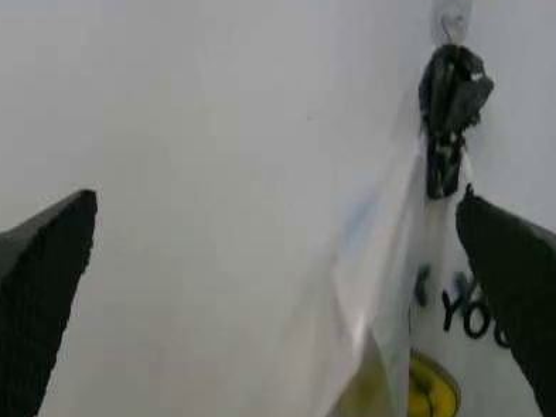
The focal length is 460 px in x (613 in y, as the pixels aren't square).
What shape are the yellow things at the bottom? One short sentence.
They are long and curved, like bananas.

Say the depth of point (538,36).
49.3 cm

Point (490,167) vs point (381,383), which is nearer the lens?
point (381,383)

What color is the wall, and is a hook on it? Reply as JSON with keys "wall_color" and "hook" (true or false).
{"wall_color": "white", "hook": true}

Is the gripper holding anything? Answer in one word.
No

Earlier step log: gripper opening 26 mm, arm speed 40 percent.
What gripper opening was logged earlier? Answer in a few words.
26 mm

How far from the camera would you say point (201,200) is?
43.8 cm

need distance point (381,383) to the bag @ (452,375)
13.3 cm

